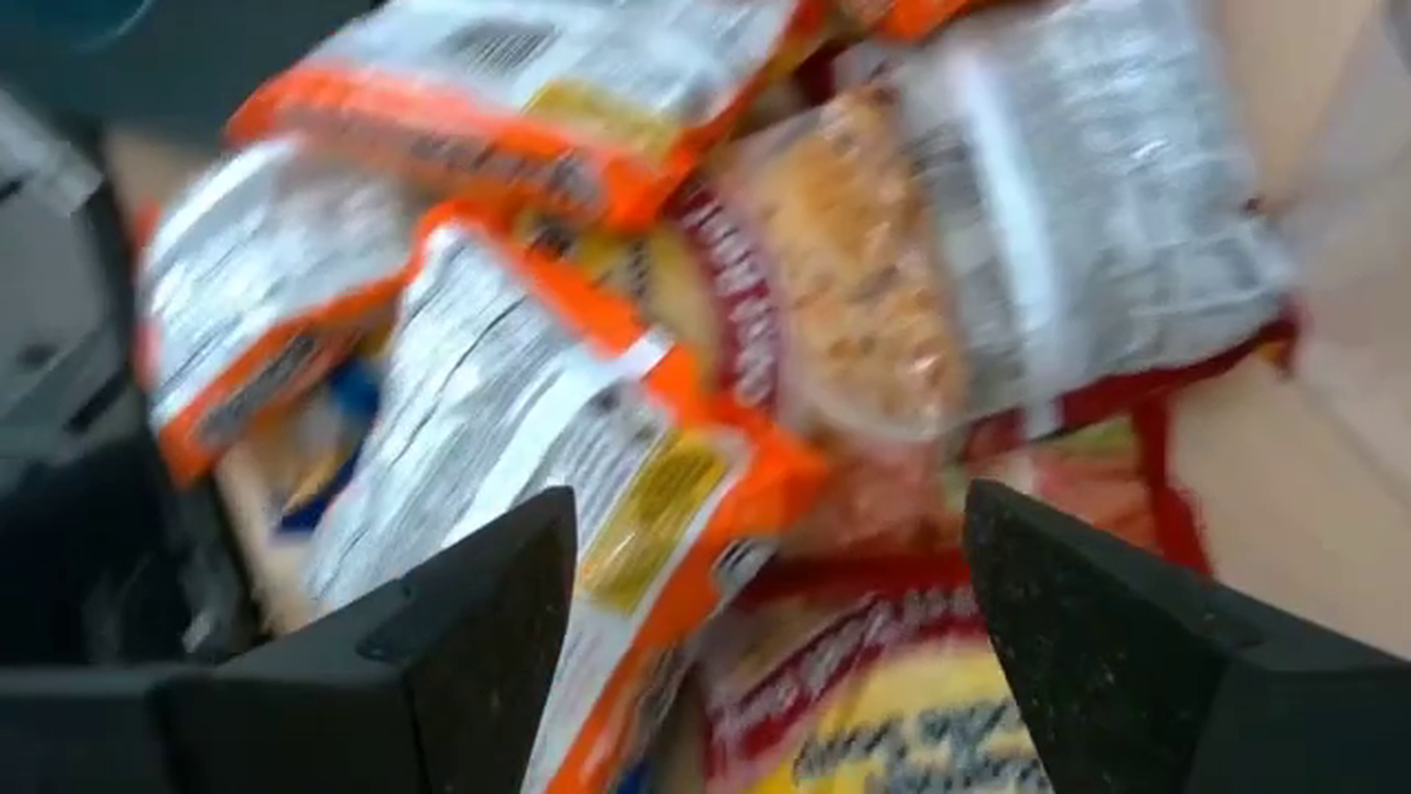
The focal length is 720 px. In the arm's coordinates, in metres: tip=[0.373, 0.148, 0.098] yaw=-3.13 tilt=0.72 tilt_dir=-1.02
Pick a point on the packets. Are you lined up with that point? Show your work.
Packets: pixel (728, 331)
Spot straight below the gripper: (858, 537)
Gap right in the image ≈ -0.025 m
Gap up in the image ≈ 0.046 m
Image right, in the arm's axes = (cos(yaw), sin(yaw)) = (cos(-3.13), sin(-3.13)) = (-1.000, -0.012)
Image up, in the arm's axes = (-sin(yaw), cos(yaw)) = (0.012, -1.000)
Move = gap right × image right + gap up × image up = -0.025 × (-1.000, -0.012) + 0.046 × (0.012, -1.000) = (0.026, -0.046) m
Goal = tip + move = (0.373, 0.148) + (0.026, -0.046) = (0.399, 0.102) m
Distance to move = √(0.026² + (-0.046)²) = 0.053 m
Lined up (within 0.02 m)? 0.053 ≥ 0.02, so no
